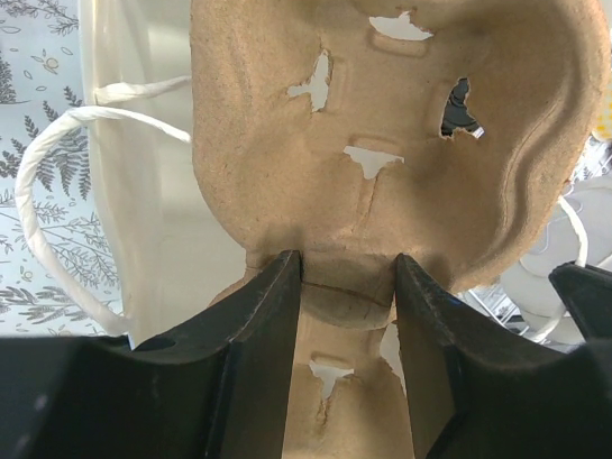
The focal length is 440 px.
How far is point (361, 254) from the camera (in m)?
0.14
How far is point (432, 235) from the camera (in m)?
0.15
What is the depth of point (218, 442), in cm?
6.2
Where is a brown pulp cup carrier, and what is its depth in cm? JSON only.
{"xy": [393, 107], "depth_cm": 15.3}
